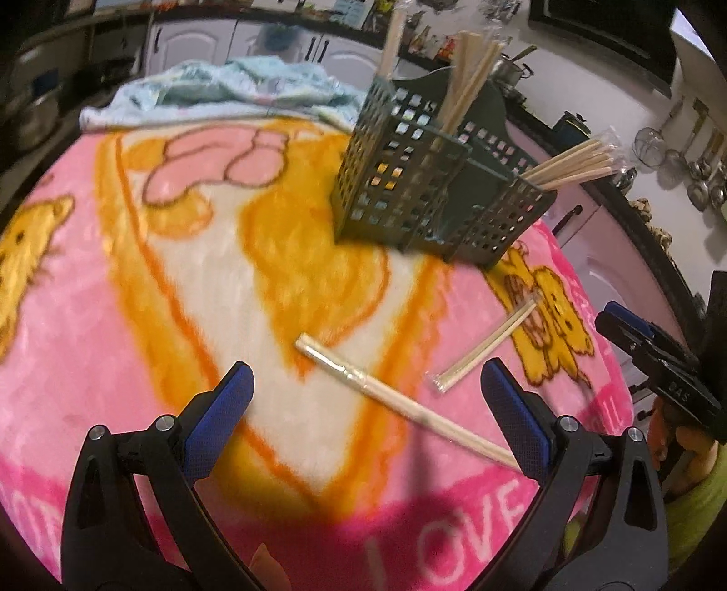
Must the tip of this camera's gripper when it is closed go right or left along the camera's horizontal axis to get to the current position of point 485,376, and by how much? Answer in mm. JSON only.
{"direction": "right", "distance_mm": 51}

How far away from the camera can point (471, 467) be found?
0.14 metres

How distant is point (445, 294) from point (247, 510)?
0.21 metres

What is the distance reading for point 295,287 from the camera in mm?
174

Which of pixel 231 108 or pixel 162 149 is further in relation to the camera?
pixel 231 108

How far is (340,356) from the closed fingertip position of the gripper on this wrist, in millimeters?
29

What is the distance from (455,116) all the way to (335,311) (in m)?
0.16

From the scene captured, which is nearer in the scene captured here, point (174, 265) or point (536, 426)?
point (536, 426)

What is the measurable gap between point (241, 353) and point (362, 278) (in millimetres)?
101

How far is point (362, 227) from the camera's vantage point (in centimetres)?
21.4

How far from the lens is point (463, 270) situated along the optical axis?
0.26 meters

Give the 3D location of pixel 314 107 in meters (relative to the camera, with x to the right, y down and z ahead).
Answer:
(-0.072, -0.268, 0.347)

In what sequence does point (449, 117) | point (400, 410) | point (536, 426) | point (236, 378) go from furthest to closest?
point (449, 117) → point (400, 410) → point (236, 378) → point (536, 426)

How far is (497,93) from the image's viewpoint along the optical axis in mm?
187

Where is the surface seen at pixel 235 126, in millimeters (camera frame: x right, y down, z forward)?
(-156, -198, 274)

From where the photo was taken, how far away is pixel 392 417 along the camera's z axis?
0.477ft

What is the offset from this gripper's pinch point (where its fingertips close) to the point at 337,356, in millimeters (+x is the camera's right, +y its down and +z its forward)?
(-14, 3, 24)

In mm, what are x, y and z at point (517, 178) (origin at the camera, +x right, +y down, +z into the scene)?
(122, -87, 185)

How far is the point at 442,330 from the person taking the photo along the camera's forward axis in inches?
7.88

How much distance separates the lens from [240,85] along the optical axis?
0.30 meters

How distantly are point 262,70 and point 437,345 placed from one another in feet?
1.60

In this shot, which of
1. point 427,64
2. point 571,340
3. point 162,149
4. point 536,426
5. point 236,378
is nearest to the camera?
point 536,426

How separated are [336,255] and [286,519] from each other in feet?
0.57

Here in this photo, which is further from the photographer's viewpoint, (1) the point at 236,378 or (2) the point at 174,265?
(2) the point at 174,265

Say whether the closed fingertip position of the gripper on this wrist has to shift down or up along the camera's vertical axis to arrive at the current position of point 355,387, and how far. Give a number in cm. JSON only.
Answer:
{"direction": "down", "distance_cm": 1.9}

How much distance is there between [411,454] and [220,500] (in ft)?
0.34

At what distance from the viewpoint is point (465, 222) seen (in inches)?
8.77
